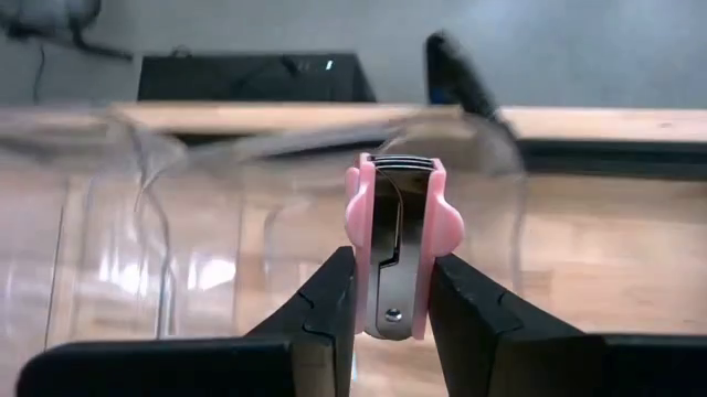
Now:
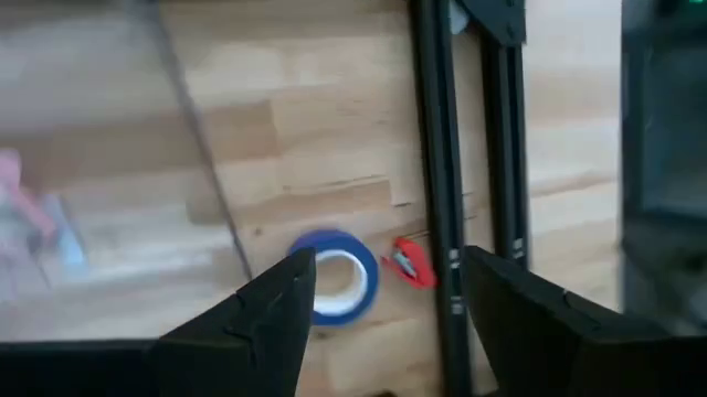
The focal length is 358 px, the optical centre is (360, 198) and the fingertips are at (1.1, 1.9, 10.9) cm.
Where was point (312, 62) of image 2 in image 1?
[603, 241]
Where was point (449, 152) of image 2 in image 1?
out of view
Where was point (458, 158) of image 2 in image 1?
out of view
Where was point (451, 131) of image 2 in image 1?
out of view
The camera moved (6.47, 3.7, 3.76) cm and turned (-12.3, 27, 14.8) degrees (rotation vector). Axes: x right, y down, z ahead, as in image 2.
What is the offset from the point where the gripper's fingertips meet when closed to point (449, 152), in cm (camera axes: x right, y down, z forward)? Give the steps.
Same point in image 1: out of view, so can't triangulate
Depth ≈ 24.5 cm
Right of the camera = (x − centre x) × depth ÷ focal length = (449 − 360) × 24.5 ÷ 358 = 6.1 cm
Down from the camera = (y − centre y) × depth ÷ focal length = (152 − 198) × 24.5 ÷ 358 = -3.1 cm
Offset = (right, down, depth) − fingertips = (6.1, -3.1, 24.5) − (1.1, 1.9, 10.9) = (5.0, -5.0, 13.6) cm
Would closing now pinch that exact spot? no
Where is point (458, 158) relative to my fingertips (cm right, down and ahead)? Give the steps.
Same point in image 1: out of view, so can't triangulate
Depth ≈ 24.5 cm
Right of the camera = (x − centre x) × depth ÷ focal length = (458 − 360) × 24.5 ÷ 358 = 6.7 cm
Down from the camera = (y − centre y) × depth ÷ focal length = (158 − 198) × 24.5 ÷ 358 = -2.7 cm
Offset = (right, down, depth) − fingertips = (6.7, -2.7, 24.5) − (1.1, 1.9, 10.9) = (5.6, -4.6, 13.6) cm
Would closing now pinch that exact spot? no
